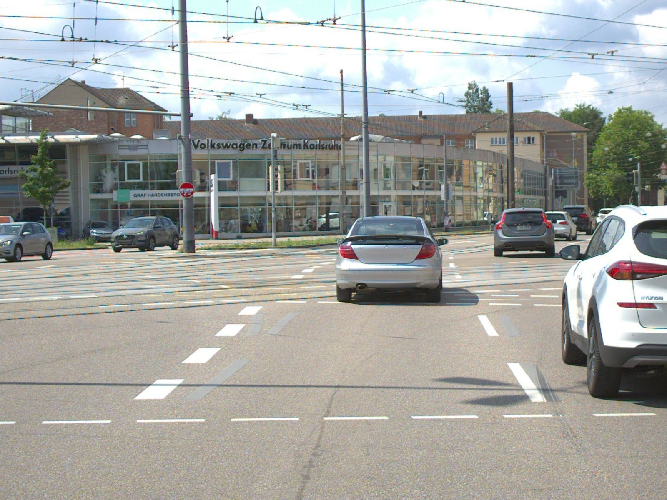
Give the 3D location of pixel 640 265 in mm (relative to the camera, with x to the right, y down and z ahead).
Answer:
(2418, 118, 11202)

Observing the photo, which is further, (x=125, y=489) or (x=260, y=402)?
(x=260, y=402)

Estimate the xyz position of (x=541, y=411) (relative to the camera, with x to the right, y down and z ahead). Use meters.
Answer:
(1.64, 1.27, 11.28)

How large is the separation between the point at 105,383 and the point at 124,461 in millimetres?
4240

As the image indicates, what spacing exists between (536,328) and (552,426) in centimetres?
839

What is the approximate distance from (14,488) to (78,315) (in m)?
12.7

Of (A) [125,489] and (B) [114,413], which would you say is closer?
(A) [125,489]

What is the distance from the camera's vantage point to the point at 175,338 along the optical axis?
17.4 metres

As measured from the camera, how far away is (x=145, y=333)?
58.9ft

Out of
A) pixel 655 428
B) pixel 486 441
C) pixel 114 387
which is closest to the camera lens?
pixel 486 441

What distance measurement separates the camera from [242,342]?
1698 centimetres

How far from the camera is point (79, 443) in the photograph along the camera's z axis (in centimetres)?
965

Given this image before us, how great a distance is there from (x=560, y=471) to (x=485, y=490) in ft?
2.64

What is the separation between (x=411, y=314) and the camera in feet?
68.1

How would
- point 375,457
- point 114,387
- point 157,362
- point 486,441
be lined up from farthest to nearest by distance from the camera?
point 157,362 → point 114,387 → point 486,441 → point 375,457

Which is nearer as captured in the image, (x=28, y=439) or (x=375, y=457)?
(x=375, y=457)

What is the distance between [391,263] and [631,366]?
36.5ft

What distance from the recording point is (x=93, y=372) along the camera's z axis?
14.2 meters

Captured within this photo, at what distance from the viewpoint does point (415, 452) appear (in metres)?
9.37

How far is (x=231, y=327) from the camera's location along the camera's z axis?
61.2ft

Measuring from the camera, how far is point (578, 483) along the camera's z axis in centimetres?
818

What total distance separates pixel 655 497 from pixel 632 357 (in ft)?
10.8

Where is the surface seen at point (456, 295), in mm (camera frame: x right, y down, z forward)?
(2096, 775, 24303)
